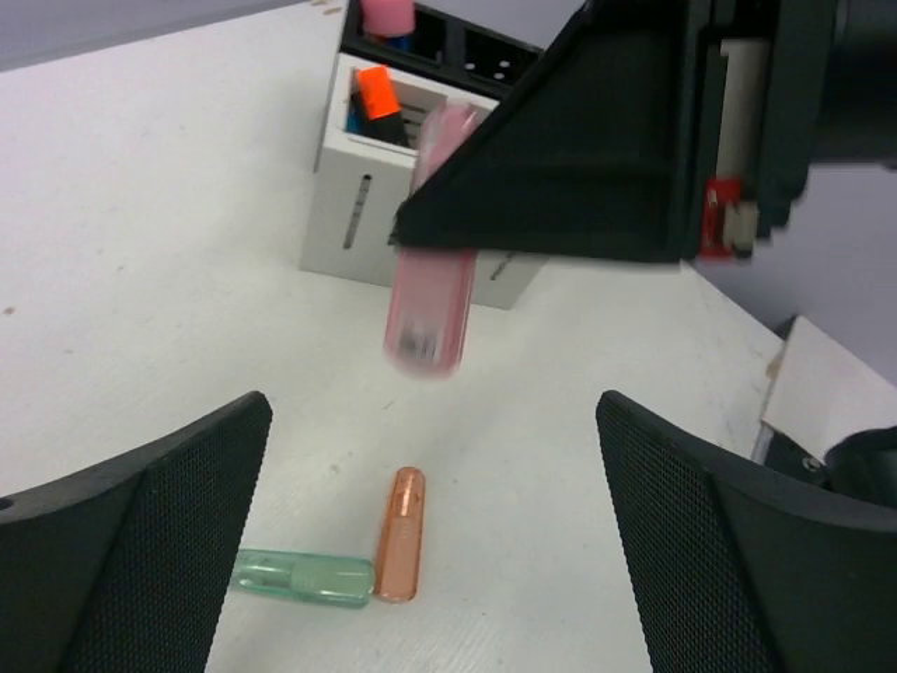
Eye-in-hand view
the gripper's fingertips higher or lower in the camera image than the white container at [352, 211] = lower
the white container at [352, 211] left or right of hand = left
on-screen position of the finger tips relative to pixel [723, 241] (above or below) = below
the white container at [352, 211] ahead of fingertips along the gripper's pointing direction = 0.25 metres
